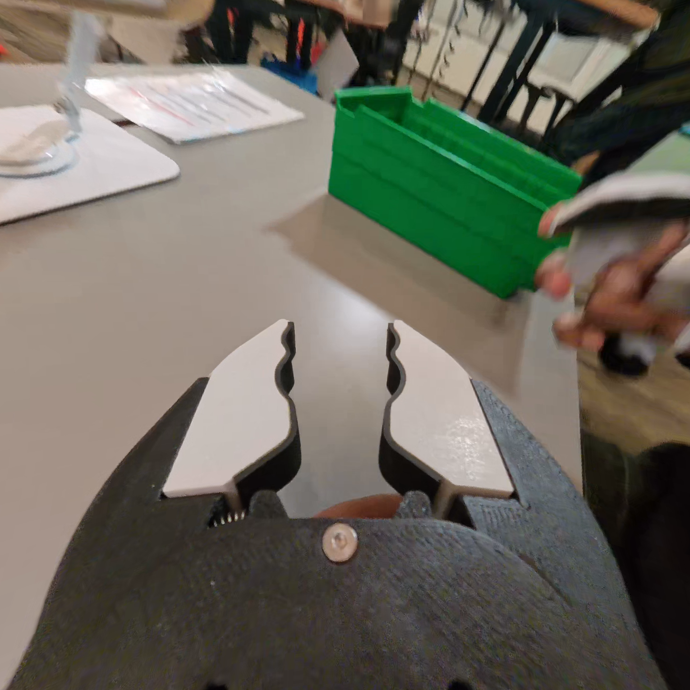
Operator: Find the depth of pixel (x=299, y=7). Measure in metres. No need to be exact. Format: JSON
Robot: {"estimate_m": 1.97}
Operator: At what distance from the camera does pixel (x=345, y=321) appear, in metres? No need to be exact. Format: JSON
Robot: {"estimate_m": 0.25}
Operator: Which of these is closer to the viewer: pixel (x=101, y=574) or pixel (x=78, y=383)? Format: JSON
Robot: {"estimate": "pixel (x=101, y=574)"}
